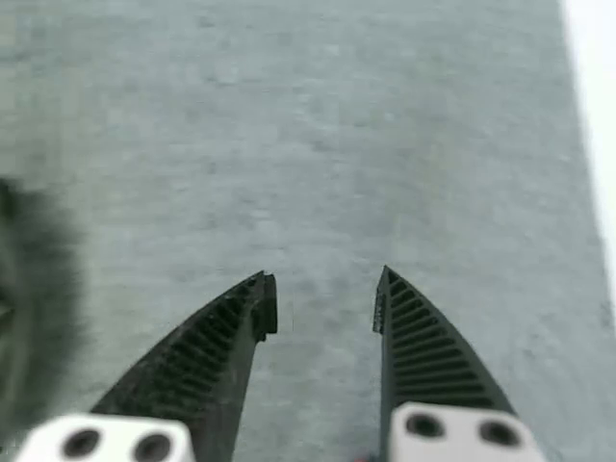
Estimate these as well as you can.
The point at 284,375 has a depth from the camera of 26.2 centimetres.
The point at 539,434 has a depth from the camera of 30.7 centimetres.
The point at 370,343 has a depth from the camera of 27.7 centimetres.
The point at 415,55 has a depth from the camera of 30.1 centimetres.
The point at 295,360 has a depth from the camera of 26.4 centimetres.
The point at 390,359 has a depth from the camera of 9.6 centimetres.
